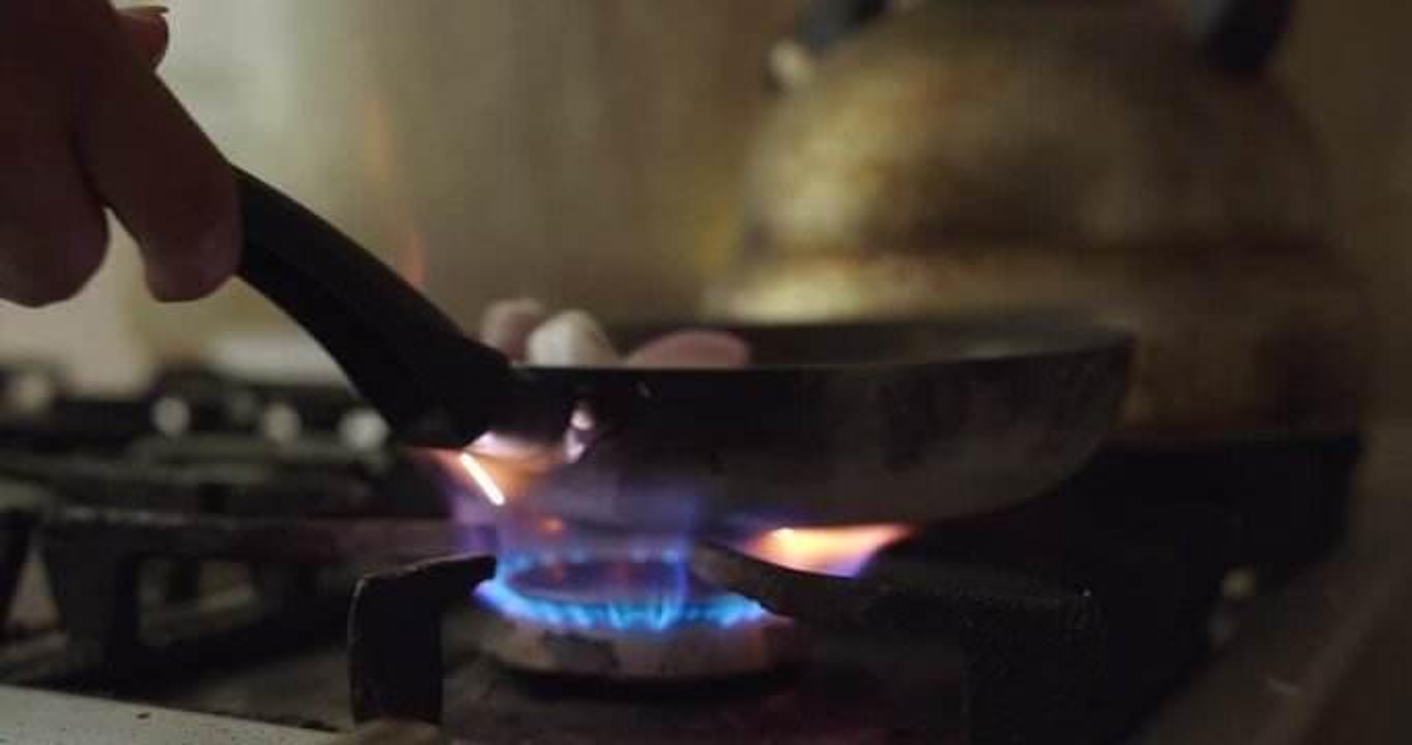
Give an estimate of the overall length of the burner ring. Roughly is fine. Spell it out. ten centimetres
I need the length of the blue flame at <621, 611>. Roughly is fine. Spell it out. ten centimetres
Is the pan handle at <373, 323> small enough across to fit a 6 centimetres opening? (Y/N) Y
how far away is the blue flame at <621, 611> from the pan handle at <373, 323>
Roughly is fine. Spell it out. fourteen centimetres
